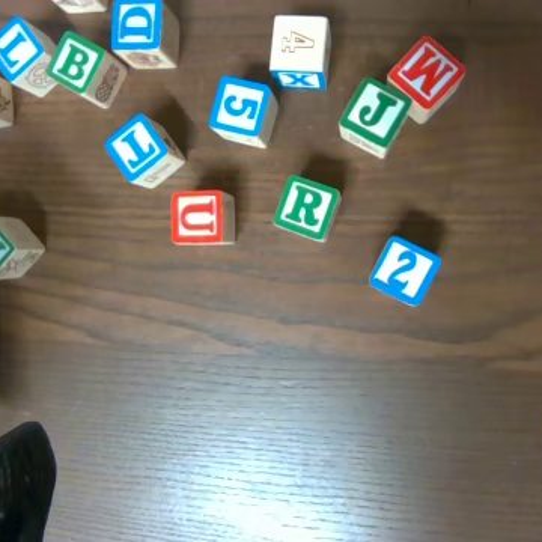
the green picture cube at (x=306, y=213) left/right of gripper	right
end effector aim correction toward the cropped cube at (x=303, y=30)	right: 1 cm / up: 8 cm
lens-to-cropped cube at (x=303, y=30) distance	27 cm
range to the green picture cube at (x=306, y=213)	27 cm
